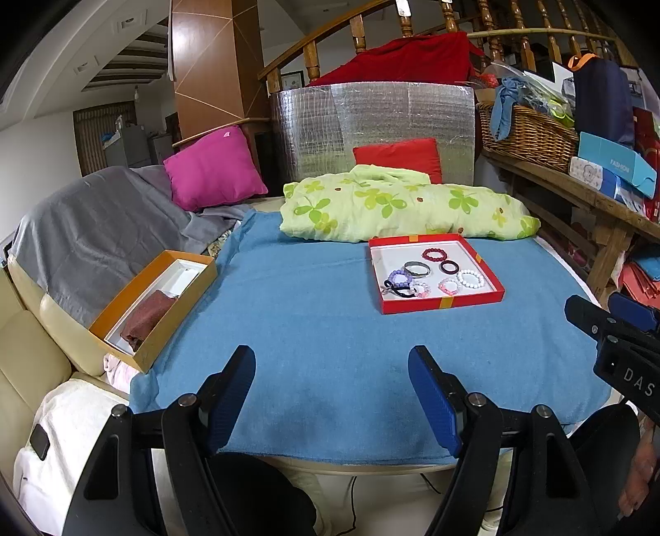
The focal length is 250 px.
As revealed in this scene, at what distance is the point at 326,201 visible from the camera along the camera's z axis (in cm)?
72.1

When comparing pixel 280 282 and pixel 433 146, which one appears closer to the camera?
pixel 280 282

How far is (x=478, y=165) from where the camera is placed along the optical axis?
107.1cm

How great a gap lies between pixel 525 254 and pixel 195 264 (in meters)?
0.963

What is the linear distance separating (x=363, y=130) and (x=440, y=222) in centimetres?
73.6

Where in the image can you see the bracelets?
(428, 271)

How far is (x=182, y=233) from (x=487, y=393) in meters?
0.958

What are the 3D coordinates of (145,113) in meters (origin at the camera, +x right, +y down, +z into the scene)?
(-3.397, -3.130, 2.931)

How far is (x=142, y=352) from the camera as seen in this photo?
39.7 cm

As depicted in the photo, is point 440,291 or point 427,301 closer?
point 427,301

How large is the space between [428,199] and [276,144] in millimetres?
889

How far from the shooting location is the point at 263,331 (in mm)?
474

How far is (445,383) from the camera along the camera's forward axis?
0.083m

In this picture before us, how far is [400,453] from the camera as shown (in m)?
0.314

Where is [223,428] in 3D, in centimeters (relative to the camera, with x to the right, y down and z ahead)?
(-3.6, 5.0, 7.1)

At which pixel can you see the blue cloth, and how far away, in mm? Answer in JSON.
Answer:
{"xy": [321, 330], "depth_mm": 458}

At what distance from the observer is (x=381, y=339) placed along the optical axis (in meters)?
0.423

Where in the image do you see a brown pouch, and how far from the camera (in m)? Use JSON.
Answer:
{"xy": [146, 318], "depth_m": 0.457}

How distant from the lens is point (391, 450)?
1.029 ft

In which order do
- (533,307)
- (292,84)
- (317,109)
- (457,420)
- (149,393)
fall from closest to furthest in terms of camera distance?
(457,420)
(149,393)
(533,307)
(317,109)
(292,84)

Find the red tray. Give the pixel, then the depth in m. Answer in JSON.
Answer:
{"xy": [441, 303], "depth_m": 0.446}
